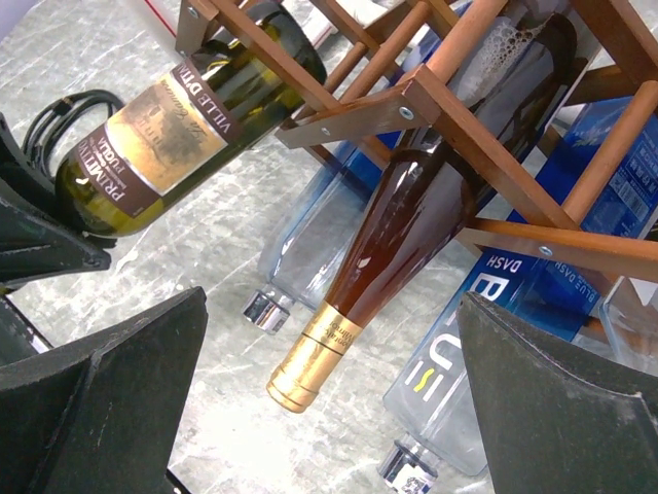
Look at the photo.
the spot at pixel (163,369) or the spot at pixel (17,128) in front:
The spot at pixel (163,369)
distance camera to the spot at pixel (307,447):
14.9 inches
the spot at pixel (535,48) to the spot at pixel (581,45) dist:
1.2 inches
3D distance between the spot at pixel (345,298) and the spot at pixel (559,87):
6.9 inches
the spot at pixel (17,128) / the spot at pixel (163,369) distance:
27.5 inches
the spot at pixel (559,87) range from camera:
10.0 inches
